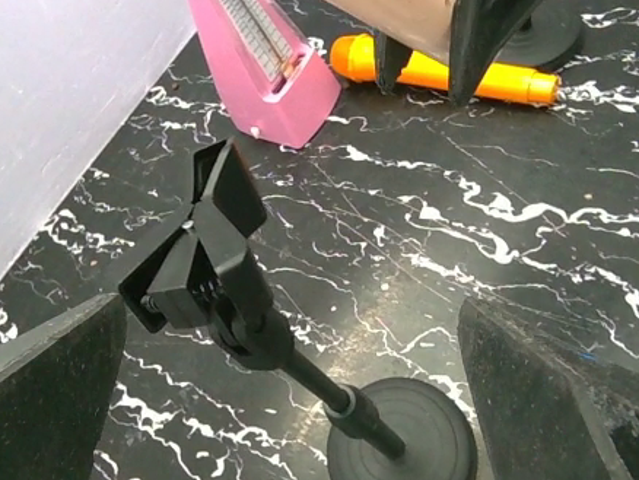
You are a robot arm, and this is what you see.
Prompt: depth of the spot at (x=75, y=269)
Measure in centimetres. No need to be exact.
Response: Close to 64cm.

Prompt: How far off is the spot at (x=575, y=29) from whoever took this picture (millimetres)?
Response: Maybe 549mm.

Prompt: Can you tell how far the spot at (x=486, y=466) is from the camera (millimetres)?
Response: 404mm or so.

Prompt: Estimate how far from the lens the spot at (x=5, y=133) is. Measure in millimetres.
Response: It's about 640mm away.

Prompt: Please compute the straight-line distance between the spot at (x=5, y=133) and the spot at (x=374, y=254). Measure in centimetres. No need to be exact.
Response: 45cm

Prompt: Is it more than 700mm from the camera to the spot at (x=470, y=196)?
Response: no

